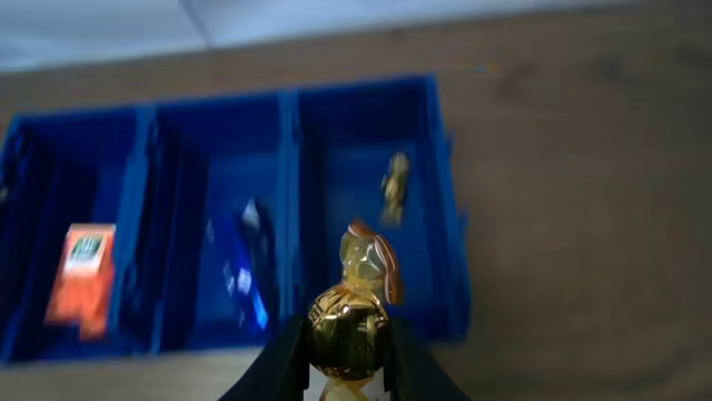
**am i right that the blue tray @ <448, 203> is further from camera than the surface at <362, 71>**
Nope.

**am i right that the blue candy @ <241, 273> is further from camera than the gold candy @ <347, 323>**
Yep.

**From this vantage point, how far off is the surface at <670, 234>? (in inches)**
Approx. 10.8 inches.

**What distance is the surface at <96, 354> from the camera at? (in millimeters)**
Approx. 241 millimeters.

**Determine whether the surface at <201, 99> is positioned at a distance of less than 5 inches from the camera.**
Nope.

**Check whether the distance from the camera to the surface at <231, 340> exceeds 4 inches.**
Yep.

